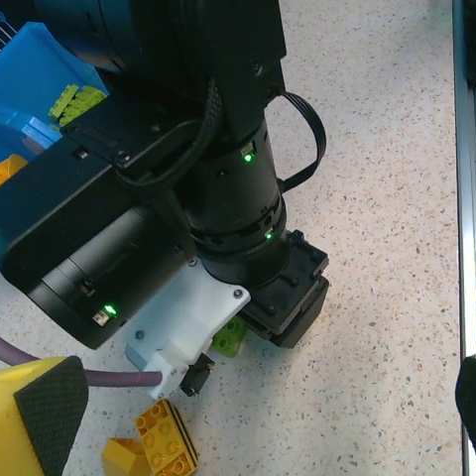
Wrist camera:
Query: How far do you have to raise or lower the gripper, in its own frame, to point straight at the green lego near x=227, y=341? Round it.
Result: Down by 16 cm.
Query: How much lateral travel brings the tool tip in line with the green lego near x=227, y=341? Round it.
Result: Left by 4 cm.
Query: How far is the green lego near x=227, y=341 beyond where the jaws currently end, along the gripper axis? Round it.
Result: Approximately 19 cm.
